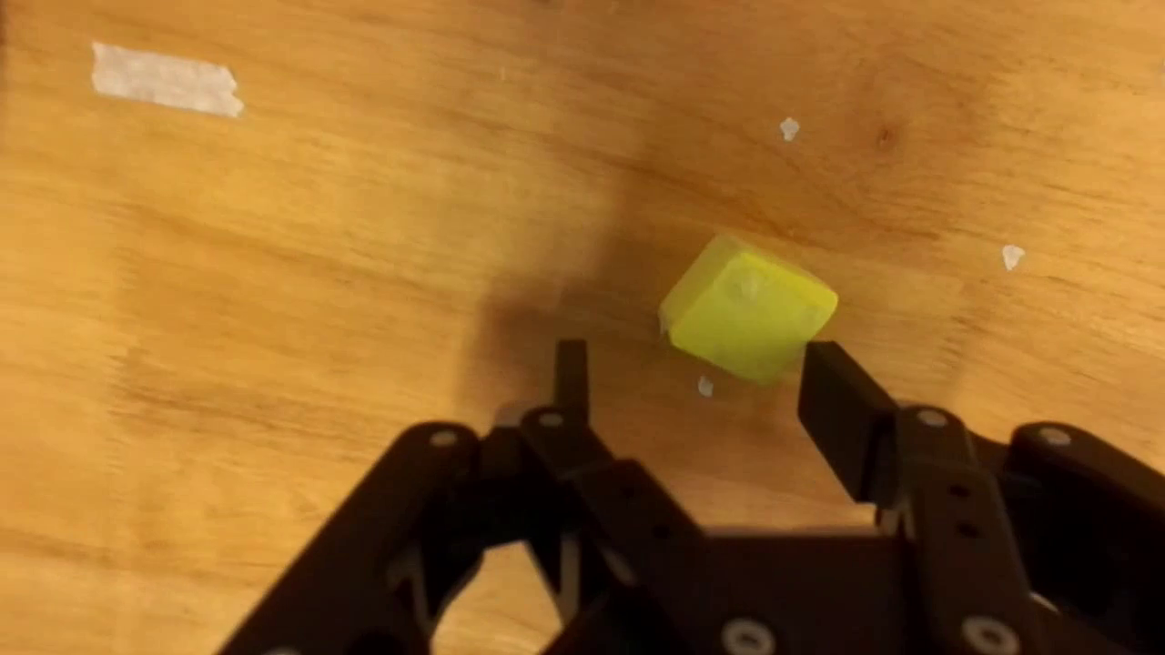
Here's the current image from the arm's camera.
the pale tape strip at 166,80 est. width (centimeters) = 1.4
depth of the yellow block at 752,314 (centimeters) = 17.5
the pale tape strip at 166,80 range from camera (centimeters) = 18.8
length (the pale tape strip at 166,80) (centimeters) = 4.1
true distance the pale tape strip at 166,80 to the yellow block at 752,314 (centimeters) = 17.5
